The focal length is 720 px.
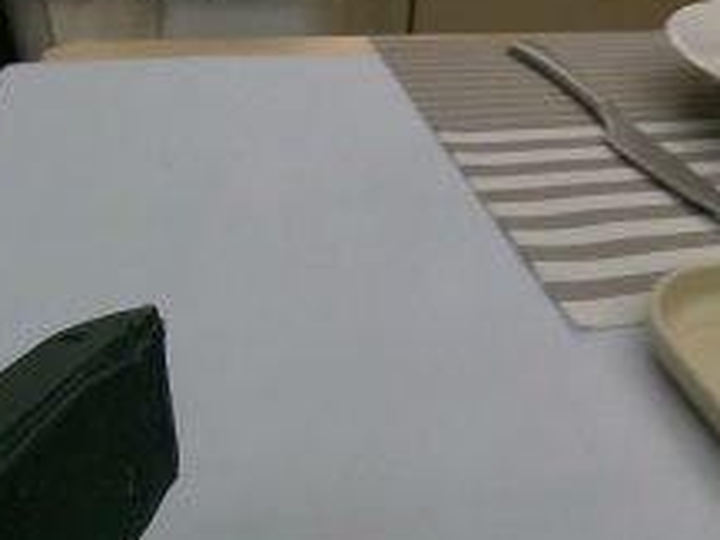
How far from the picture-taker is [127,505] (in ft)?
0.263

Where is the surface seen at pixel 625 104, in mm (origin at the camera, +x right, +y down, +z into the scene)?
(146, -91, 385)

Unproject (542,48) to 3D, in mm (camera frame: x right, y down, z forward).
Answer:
(114, -138, 445)

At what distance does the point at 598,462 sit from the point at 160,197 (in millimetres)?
193

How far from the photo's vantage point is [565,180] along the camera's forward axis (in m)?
0.304

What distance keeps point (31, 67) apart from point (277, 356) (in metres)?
0.262

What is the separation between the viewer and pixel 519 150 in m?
0.328

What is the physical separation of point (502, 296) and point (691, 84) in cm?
25.9

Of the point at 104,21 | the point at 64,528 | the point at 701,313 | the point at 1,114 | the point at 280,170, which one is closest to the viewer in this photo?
the point at 64,528

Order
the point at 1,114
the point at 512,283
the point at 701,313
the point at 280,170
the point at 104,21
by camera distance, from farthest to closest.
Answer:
the point at 104,21
the point at 1,114
the point at 280,170
the point at 512,283
the point at 701,313

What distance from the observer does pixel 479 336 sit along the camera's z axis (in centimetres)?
22.0

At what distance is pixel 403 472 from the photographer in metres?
0.177

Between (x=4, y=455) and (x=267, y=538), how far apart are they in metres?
0.112

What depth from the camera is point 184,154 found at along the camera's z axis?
0.318 metres

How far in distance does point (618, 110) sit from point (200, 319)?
25.2 centimetres

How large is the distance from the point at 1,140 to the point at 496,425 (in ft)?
0.822

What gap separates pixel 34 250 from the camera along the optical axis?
0.848 feet

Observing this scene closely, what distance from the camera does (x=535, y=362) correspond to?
0.687 ft

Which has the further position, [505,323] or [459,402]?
[505,323]

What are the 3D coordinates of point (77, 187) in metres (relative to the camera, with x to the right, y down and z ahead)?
(-0.107, -0.031, 0.295)

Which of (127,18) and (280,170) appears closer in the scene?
(280,170)

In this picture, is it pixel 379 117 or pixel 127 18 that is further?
pixel 127 18

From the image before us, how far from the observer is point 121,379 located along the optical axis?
0.080m
